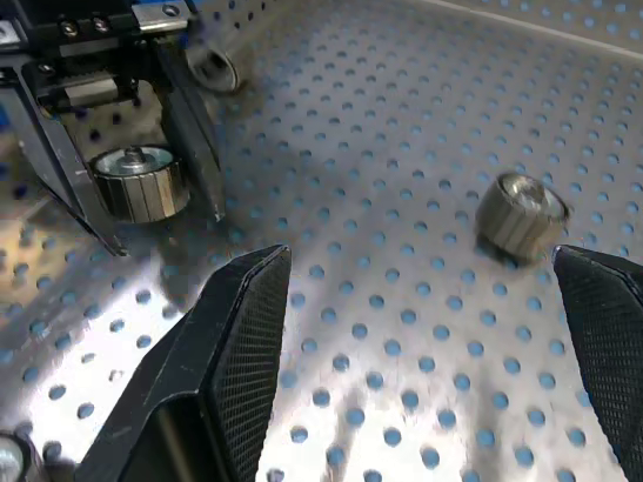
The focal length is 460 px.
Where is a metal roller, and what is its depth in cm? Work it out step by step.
Position in the image: (521, 215)
Edges: (485, 194), (556, 237)
Size in pixels = sqrt((556 - 485)^2 + (237 - 194)^2) = 83 px
True size ≈ 4.0 cm
Distance from the camera = focal length * true size / size in pixels = 460 * 4.0 / 83 = 22.2 cm
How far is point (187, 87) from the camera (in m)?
0.190
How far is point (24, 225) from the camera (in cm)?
21.6
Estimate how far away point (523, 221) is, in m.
0.216
